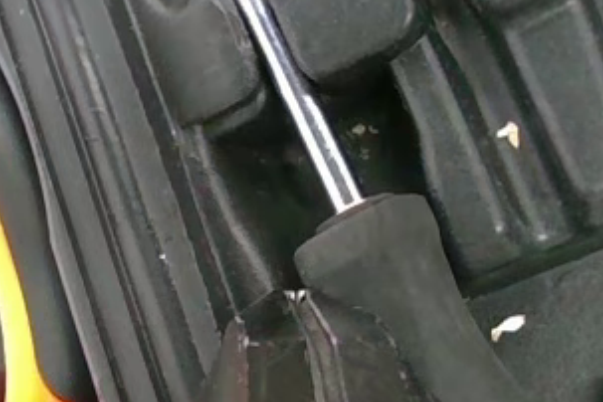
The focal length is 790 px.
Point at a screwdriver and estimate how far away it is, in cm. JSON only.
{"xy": [379, 257], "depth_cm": 9.8}
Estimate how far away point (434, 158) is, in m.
0.10
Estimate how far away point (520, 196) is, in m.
0.10
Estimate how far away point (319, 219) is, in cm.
10.8
